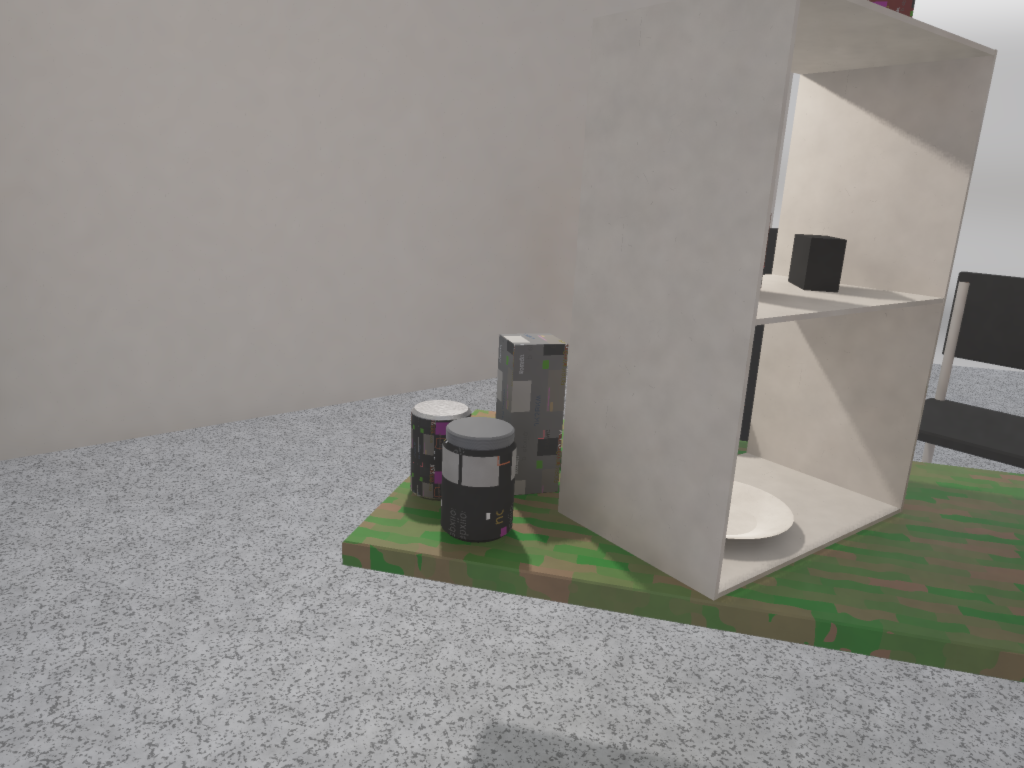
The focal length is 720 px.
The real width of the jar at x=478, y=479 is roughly 0.078 m.
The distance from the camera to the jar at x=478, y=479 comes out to 0.765 m.
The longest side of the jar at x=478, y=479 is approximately 0.136 m.
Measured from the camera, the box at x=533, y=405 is 0.891 m away.
